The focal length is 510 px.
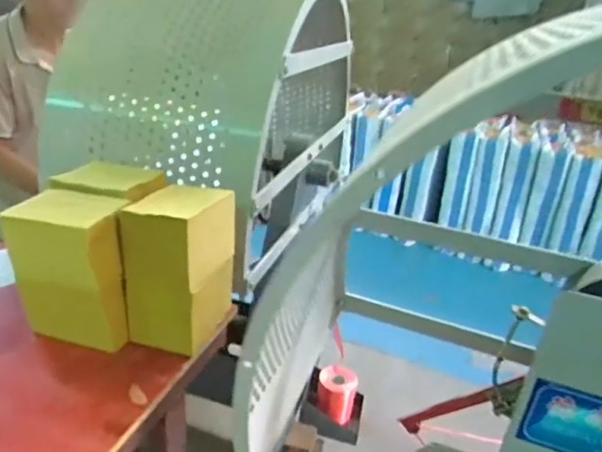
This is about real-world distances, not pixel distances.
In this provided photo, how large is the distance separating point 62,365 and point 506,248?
0.808 metres

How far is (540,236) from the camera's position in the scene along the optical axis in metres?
2.648

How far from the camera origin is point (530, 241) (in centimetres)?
270.9

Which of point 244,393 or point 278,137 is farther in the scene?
point 278,137

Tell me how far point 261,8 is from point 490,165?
2058 millimetres

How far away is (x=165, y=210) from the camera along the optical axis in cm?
74.0

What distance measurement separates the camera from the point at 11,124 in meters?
1.315

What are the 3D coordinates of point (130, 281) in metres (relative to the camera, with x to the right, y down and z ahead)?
(-0.266, 0.086, 0.780)

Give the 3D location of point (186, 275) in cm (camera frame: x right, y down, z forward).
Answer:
(-17.1, 7.4, 75.0)

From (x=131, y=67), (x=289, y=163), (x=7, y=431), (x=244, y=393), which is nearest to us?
(x=244, y=393)

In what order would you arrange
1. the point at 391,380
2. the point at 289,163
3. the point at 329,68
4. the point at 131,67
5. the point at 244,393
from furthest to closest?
the point at 391,380
the point at 329,68
the point at 289,163
the point at 131,67
the point at 244,393

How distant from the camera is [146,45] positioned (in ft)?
3.195

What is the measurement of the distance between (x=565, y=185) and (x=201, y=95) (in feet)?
7.251

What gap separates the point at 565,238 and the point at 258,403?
232.2 centimetres

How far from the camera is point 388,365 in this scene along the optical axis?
6.482 ft

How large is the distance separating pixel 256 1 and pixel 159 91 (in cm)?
26.3

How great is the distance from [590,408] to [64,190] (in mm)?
851

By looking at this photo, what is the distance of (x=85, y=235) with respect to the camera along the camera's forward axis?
28.18 inches

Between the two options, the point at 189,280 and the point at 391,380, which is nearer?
the point at 189,280

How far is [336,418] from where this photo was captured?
1.630 meters

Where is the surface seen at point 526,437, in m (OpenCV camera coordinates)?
(0.351, 0.331, 0.801)

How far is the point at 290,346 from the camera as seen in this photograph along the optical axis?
76.2 cm

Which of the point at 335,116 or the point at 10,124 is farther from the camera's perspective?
the point at 335,116
